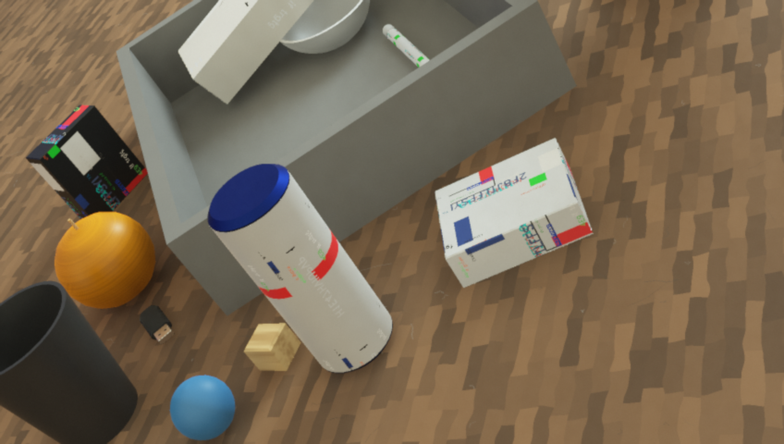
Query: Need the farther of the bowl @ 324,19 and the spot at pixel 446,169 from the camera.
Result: bowl @ 324,19
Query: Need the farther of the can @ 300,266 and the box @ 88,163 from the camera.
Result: box
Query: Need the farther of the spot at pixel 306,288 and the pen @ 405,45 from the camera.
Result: pen @ 405,45
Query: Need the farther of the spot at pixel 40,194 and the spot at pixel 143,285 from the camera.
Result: spot at pixel 40,194
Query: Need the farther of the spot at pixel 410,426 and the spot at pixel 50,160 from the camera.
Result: spot at pixel 50,160
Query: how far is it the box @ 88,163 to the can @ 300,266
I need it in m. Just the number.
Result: 0.419
